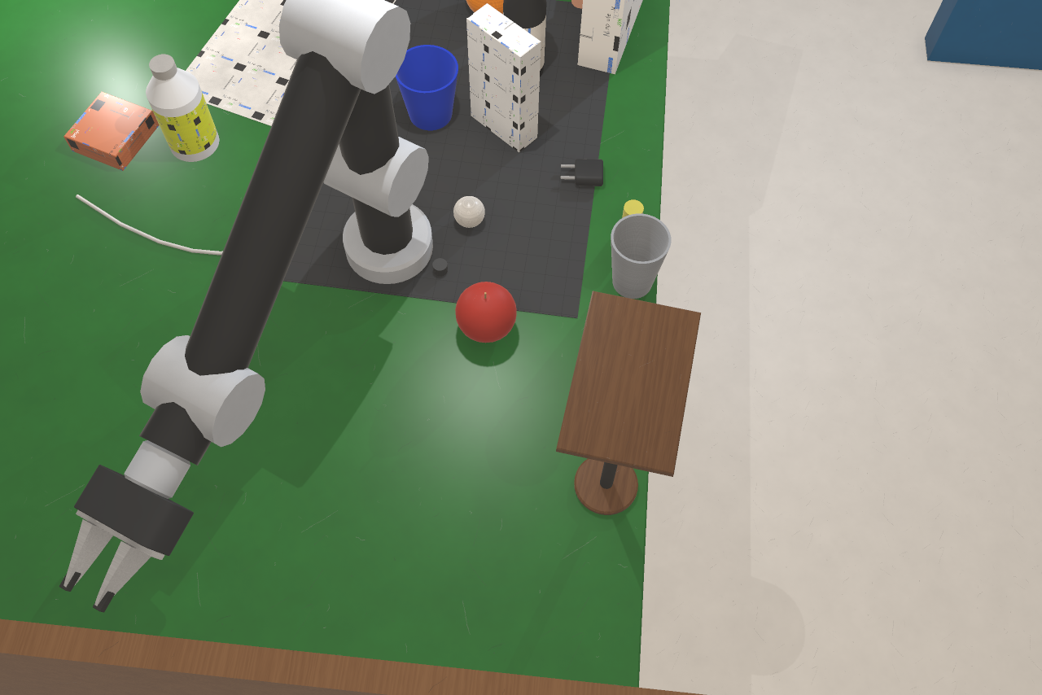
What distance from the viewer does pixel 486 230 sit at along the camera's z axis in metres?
1.304

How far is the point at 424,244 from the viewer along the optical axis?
125.1cm

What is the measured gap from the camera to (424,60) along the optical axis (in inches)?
53.26

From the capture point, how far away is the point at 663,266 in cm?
214.5

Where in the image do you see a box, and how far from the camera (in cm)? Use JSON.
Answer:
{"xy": [504, 76], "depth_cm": 126.3}

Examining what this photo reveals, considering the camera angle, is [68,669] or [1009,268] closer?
[68,669]

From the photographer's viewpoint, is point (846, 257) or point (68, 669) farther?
point (846, 257)

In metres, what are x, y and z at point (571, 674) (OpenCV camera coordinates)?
(0.051, 0.335, 1.046)

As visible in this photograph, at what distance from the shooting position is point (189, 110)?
1275 millimetres

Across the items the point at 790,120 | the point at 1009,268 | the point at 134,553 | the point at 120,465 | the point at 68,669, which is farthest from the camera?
the point at 790,120

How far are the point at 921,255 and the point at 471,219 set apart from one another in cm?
127.4

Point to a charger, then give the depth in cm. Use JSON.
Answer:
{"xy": [586, 172], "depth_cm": 132.9}

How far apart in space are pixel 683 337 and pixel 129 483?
558 mm

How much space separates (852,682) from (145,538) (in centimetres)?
127.1

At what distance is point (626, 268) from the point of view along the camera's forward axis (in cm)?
119.2

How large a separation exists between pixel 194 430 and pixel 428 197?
18.29 inches

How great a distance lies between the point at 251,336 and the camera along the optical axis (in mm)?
1018

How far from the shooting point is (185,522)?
1010mm

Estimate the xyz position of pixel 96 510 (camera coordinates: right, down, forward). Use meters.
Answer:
(-0.417, 0.161, 1.002)
